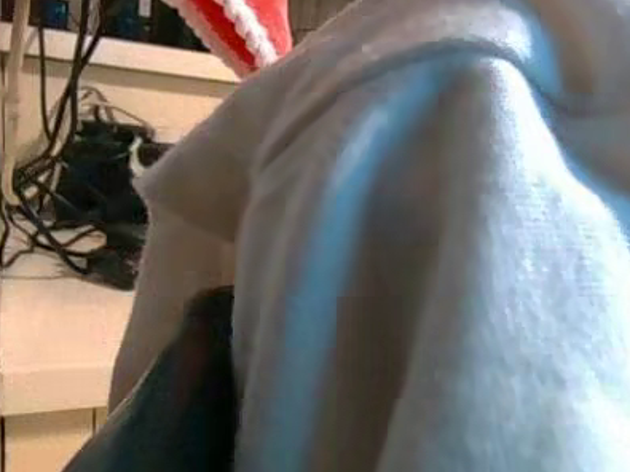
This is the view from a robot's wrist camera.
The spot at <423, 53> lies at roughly 6.5 cm from the camera.
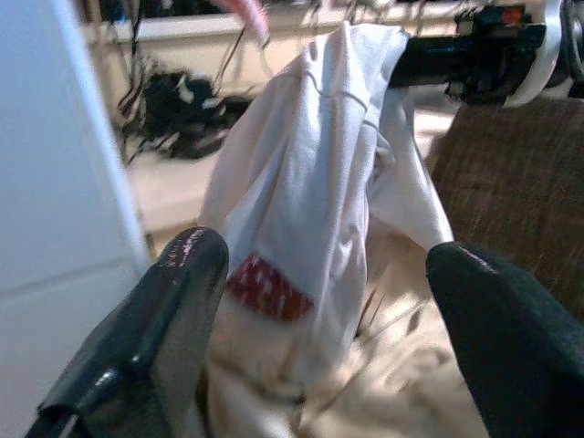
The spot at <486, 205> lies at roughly 54.1 cm from the camera.
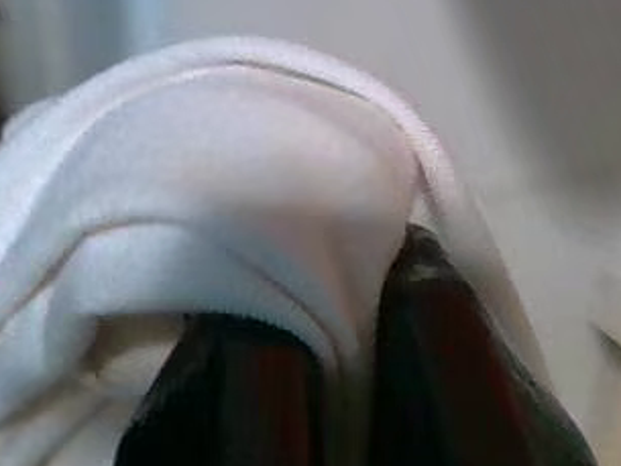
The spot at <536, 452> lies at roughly 6.5 cm from the camera.
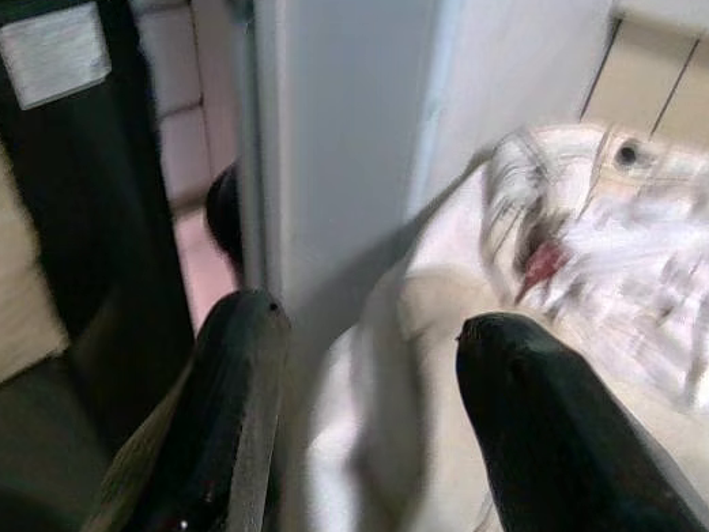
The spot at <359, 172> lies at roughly 40.1 cm from the camera.
